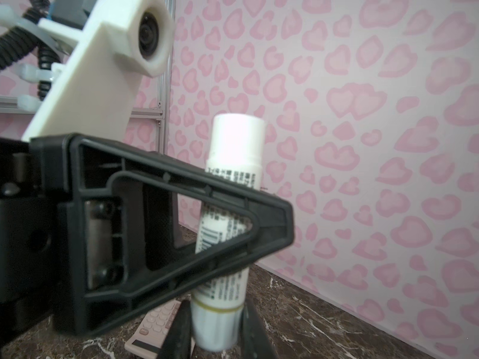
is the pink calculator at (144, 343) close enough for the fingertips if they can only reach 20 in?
Yes.
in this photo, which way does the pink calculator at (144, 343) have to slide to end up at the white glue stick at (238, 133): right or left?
Right.
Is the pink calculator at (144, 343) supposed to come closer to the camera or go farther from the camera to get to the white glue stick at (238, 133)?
Closer.
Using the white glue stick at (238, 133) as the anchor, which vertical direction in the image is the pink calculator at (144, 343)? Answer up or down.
Down.
